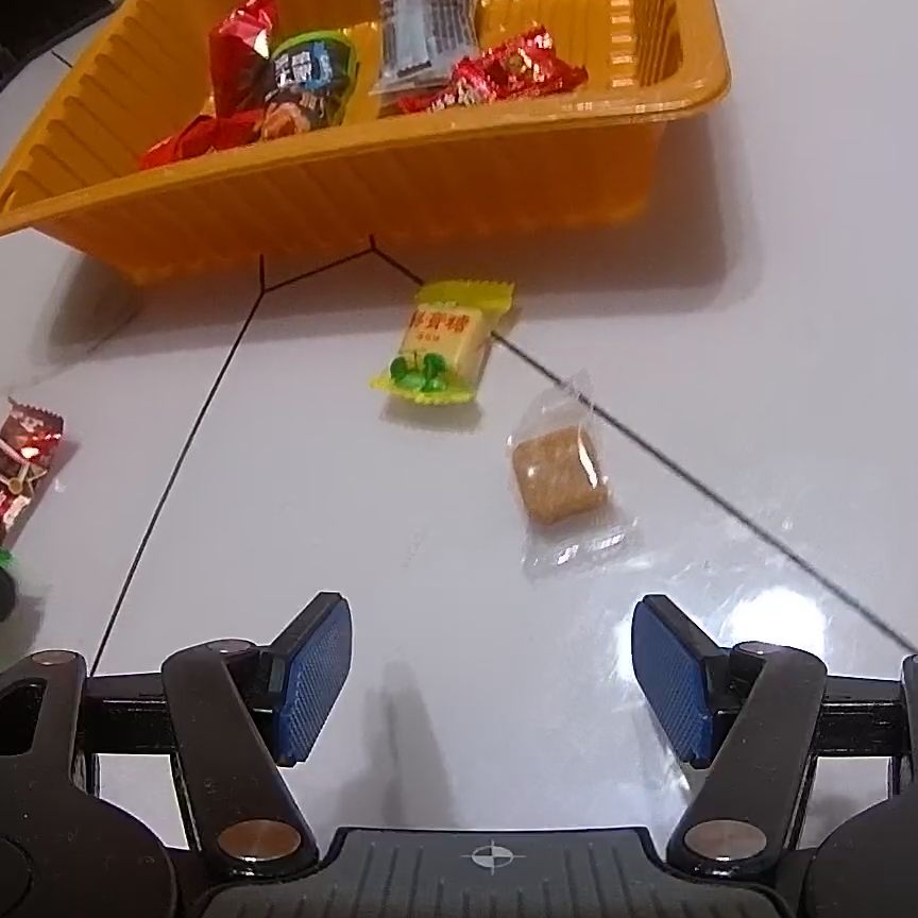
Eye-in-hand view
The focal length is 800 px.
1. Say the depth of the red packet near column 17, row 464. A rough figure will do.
10 in
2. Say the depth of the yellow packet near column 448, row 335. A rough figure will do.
9 in
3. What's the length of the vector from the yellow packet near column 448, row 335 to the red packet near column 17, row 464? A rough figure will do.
7 in
